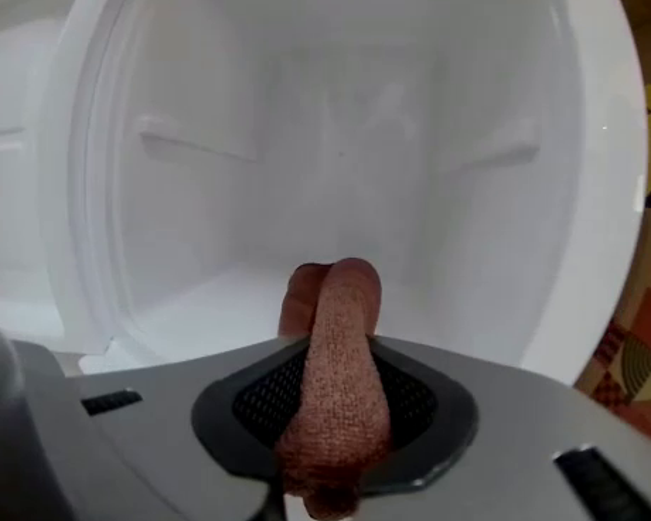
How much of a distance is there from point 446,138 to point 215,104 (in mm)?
228

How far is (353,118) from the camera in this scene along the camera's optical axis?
191mm

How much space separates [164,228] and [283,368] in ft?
0.516

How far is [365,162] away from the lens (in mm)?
205

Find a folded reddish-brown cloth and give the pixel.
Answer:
[338,388]

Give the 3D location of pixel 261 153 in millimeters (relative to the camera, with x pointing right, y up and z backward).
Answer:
(-77, 122, -224)

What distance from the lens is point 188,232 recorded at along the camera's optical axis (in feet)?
0.598

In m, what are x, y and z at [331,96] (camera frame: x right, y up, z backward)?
(0.005, 0.173, -0.186)

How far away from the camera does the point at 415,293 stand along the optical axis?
235mm

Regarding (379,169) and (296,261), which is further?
(296,261)

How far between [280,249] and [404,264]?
14.5cm

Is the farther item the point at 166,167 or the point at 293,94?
the point at 293,94

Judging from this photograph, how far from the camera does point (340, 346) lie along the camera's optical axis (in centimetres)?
9.4

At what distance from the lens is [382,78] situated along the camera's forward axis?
16.7 centimetres

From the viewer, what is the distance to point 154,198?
142mm

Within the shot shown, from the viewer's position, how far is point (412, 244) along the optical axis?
0.220m

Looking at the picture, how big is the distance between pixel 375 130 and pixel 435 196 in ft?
0.304

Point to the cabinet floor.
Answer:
(239,298)
